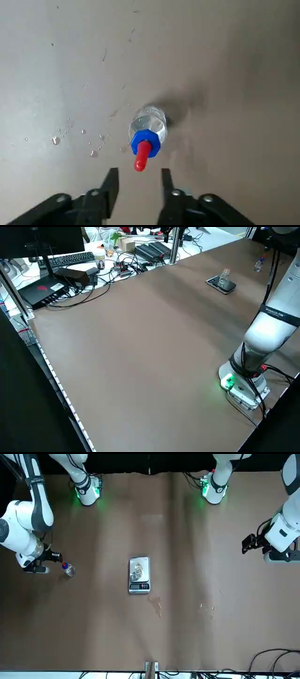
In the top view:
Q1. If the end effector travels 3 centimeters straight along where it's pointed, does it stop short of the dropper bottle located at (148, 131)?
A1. yes

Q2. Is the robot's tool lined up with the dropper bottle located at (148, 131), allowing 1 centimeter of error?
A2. no

